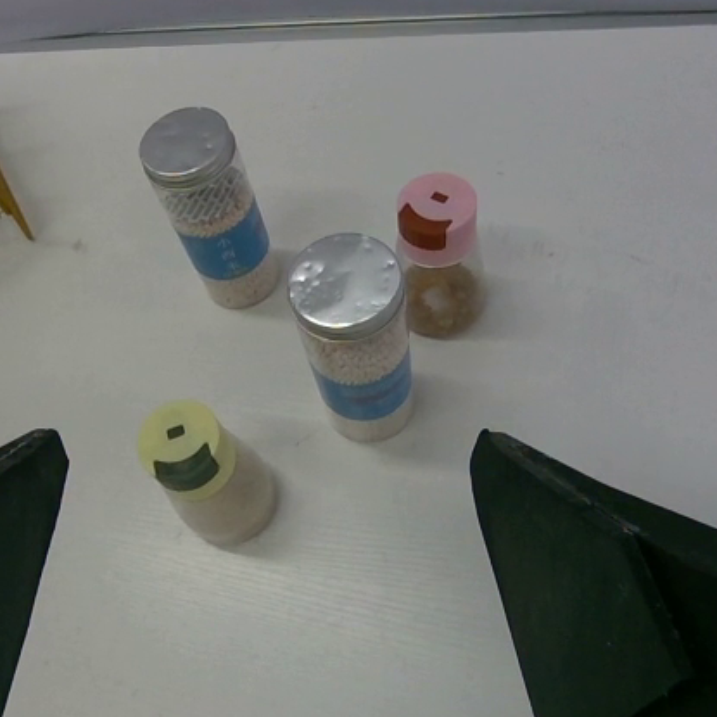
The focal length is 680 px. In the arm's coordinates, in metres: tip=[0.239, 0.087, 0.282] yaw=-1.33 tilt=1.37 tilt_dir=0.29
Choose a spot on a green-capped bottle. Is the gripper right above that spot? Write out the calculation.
Green-capped bottle: at (206, 472)
Spot straight below the gripper: (377, 619)
Offset right in the image ≈ -0.076 m
Offset up in the image ≈ 0.062 m
Image right, in the arm's axes = (cos(yaw), sin(yaw)) = (cos(-1.33), sin(-1.33)) = (0.238, -0.971)
Image up, in the arm's axes = (-sin(yaw), cos(yaw)) = (0.971, 0.238)
Move = offset right * image right + offset up * image up = -0.076 * (0.238, -0.971) + 0.062 * (0.971, 0.238) = (0.042, 0.089) m
Target = tip + move = (0.239, 0.087) + (0.042, 0.089) = (0.281, 0.176) m
Length of the move = sqrt(0.042^2 + 0.089^2) = 0.098 m
Lined up (within 0.02 m)? 0.098 >= 0.02, so no
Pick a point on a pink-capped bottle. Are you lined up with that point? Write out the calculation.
Pink-capped bottle: at (439, 256)
Spot straight below the gripper: (377, 619)
Offset right in the image ≈ 0.057 m
Offset up in the image ≈ 0.188 m
Image right, in the arm's axes = (cos(yaw), sin(yaw)) = (cos(-1.33), sin(-1.33)) = (0.238, -0.971)
Image up, in the arm's axes = (-sin(yaw), cos(yaw)) = (0.971, 0.238)
Move = offset right * image right + offset up * image up = 0.057 * (0.238, -0.971) + 0.188 * (0.971, 0.238) = (0.196, -0.011) m
Target = tip + move = (0.239, 0.087) + (0.196, -0.011) = (0.435, 0.076) m
Length of the move = sqrt(0.196^2 + (-0.011)^2) = 0.196 m
Lined up (within 0.02 m)? 0.196 >= 0.02, so no
